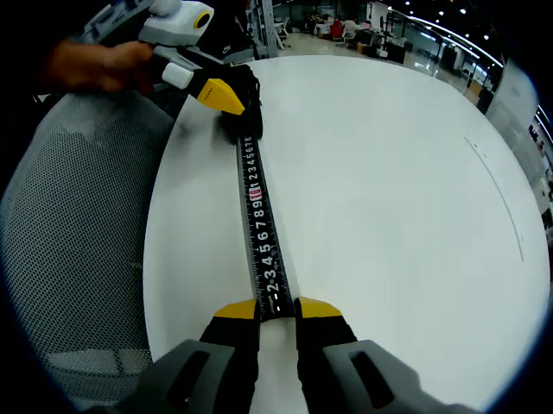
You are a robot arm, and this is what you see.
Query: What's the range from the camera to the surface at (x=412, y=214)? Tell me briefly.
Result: Roughly 148 millimeters from the viewpoint.
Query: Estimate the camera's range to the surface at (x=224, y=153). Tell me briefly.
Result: Maybe 205 millimeters.
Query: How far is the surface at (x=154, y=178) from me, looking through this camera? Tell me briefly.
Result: Around 226 millimeters.
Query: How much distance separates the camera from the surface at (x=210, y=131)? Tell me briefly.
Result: About 233 millimeters from the camera.
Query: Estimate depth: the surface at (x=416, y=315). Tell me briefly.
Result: I'd estimate 105 millimeters.
